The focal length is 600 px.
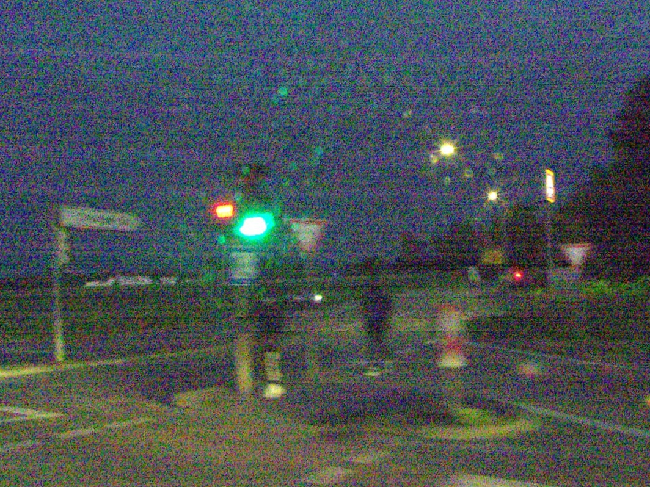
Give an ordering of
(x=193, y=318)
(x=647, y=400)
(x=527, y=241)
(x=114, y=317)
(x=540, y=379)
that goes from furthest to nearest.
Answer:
1. (x=527, y=241)
2. (x=193, y=318)
3. (x=114, y=317)
4. (x=540, y=379)
5. (x=647, y=400)

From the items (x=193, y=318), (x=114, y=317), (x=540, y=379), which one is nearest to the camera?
(x=540, y=379)

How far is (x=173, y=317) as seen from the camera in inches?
1344

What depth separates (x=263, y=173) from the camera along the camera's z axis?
9567mm

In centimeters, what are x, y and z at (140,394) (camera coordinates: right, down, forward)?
(-308, 246, 1025)

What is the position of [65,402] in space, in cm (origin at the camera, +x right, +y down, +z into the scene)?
(-412, 245, 982)

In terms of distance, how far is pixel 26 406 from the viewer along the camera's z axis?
30.6 feet

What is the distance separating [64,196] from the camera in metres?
15.5

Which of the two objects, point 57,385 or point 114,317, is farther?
point 114,317

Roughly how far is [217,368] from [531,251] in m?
43.6

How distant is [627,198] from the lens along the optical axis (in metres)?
23.2

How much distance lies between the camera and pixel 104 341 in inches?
943

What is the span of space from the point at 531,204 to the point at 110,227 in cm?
4450

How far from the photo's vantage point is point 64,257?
15526 millimetres

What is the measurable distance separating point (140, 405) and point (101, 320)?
23.5 metres

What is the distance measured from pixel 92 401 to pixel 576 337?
13.3 m

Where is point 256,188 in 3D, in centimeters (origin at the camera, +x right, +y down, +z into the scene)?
(-105, -81, 956)

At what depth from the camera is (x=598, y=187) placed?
2564 cm

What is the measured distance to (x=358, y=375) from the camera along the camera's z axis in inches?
449

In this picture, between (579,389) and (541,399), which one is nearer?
(541,399)

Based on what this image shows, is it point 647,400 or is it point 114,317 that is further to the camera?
point 114,317

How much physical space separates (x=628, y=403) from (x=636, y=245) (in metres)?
17.5

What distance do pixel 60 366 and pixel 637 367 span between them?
12.9m
